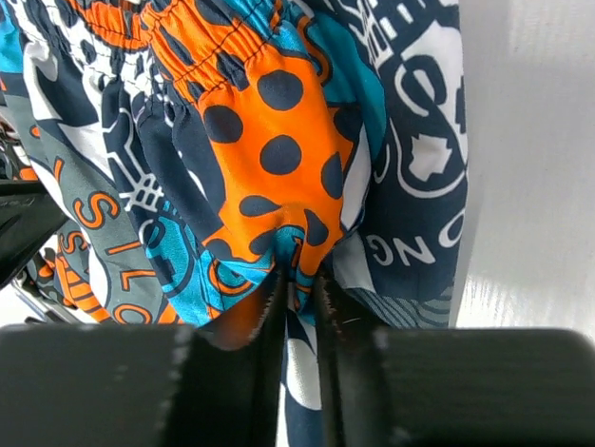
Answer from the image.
Please verify whether the lens is less than 5cm from pixel (562,305). Nope
Please tell me whether pixel (64,89) or pixel (244,31) is farther from the camera. pixel (64,89)
distance from camera to pixel (558,83)? In centimeters, please. No need to be exact. Just the number. 11
